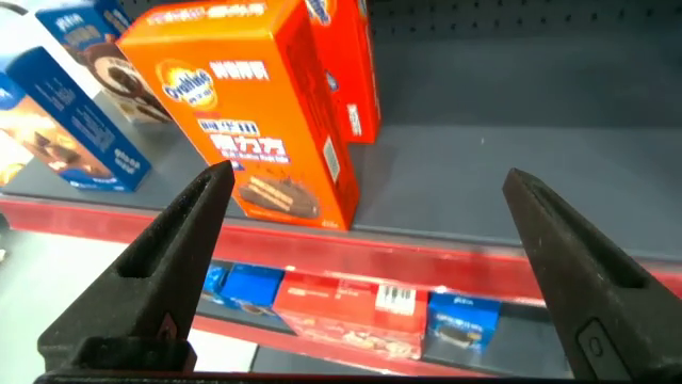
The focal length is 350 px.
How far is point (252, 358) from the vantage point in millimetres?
1135

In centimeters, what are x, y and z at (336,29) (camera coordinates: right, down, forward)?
(-0.4, -13.0, 27.1)

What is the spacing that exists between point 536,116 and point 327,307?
1.287 feet

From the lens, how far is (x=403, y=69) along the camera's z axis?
0.43 m

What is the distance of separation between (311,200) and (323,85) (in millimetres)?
87

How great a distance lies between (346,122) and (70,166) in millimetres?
298

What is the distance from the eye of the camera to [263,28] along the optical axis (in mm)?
163

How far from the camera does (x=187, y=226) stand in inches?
3.74

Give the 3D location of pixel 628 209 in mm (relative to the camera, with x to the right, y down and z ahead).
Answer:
(218, 11, 262)

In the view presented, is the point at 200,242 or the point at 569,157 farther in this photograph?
the point at 569,157

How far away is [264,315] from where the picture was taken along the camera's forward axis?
0.69 metres

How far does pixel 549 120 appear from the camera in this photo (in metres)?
0.33

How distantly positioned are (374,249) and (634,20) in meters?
0.40

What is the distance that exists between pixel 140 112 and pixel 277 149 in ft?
1.06

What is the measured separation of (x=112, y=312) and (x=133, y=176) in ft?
1.21

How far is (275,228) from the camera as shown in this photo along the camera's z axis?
31.1cm

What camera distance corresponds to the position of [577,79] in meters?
0.36

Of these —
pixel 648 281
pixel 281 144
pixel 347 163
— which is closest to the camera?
pixel 648 281

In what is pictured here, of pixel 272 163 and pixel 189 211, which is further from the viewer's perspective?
pixel 272 163

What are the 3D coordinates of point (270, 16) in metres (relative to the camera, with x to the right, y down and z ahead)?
(-0.034, -0.087, 0.168)

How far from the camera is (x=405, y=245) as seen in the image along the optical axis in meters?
0.28

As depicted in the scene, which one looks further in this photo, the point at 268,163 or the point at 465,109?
the point at 465,109

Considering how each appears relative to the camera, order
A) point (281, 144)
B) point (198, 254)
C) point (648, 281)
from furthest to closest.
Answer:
point (281, 144), point (198, 254), point (648, 281)
